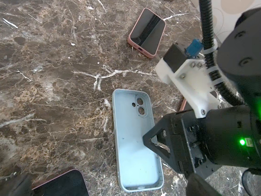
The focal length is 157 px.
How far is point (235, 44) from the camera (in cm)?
10.6
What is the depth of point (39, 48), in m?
0.262
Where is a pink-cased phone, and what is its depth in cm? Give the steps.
Position in the image: (148, 32)
Opposite edges: (134, 25), (160, 40)
Span in pixels = √((160 − 134)² + (40 − 25)²) = 30 px
Real span ≈ 7.4 cm
Distance from the camera = focal length × real span / span in pixels = 157 × 7.4 / 30 = 38.7 cm
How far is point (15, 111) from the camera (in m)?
0.208
